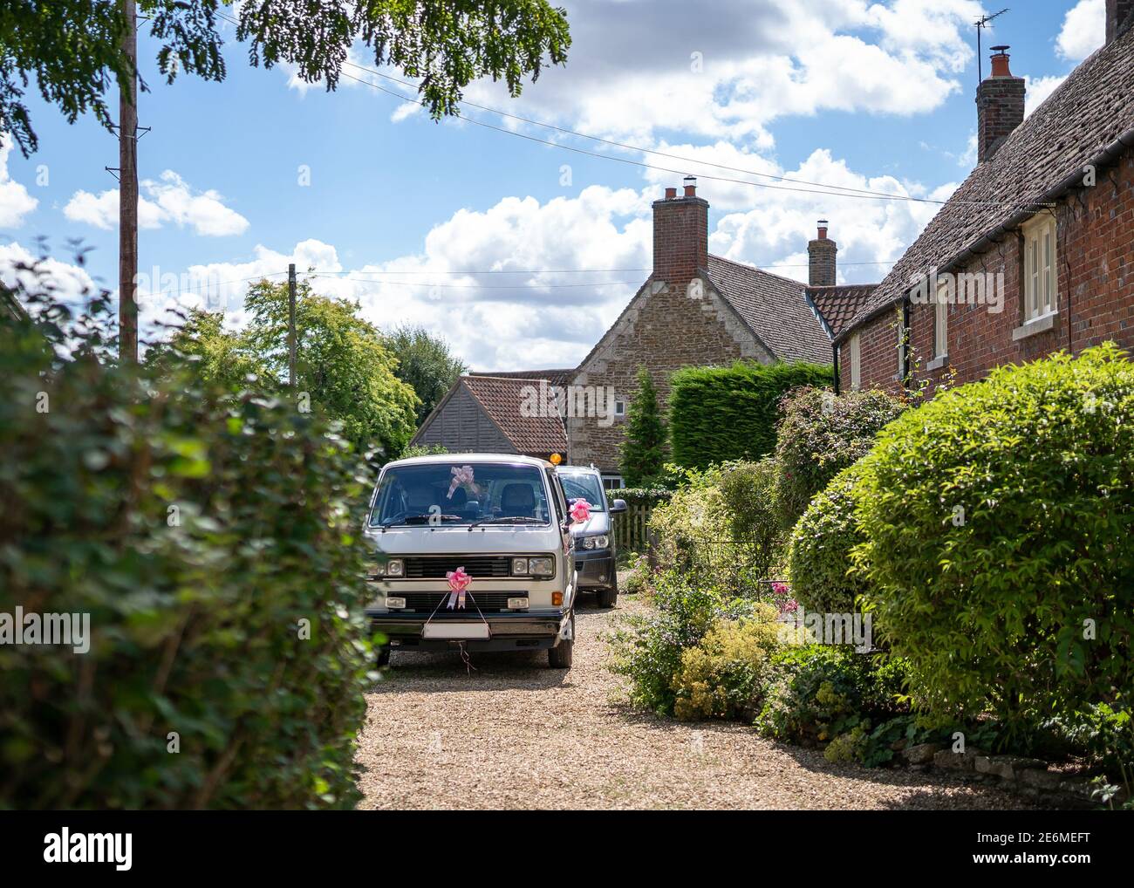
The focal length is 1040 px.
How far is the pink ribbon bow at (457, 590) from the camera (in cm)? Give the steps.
Edge pixels: (459, 566), (460, 609)
True span ≈ 39.1 cm
Span in the image = √((460 − 459)² + (609 − 566)²) = 43 px
Distance = focal length × true span ÷ span in the image = 1040 × 39.1 ÷ 43 = 945.7 cm
